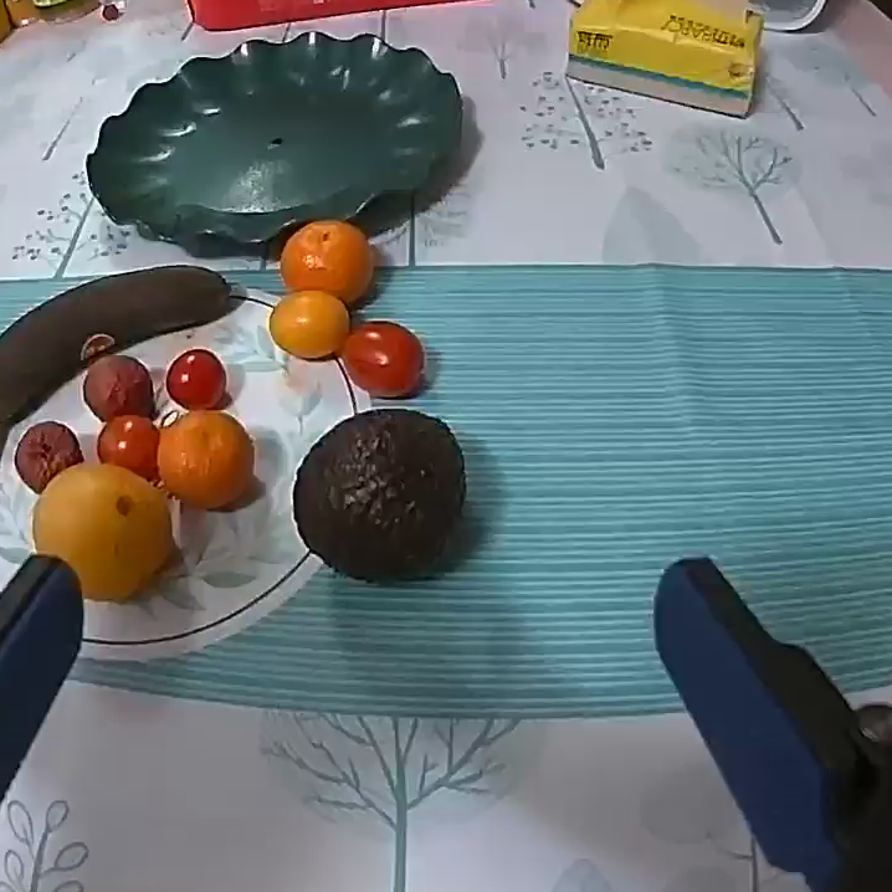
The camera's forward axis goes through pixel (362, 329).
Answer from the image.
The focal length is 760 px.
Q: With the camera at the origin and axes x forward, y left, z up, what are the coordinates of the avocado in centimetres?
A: (24.9, -0.4, -4.5)
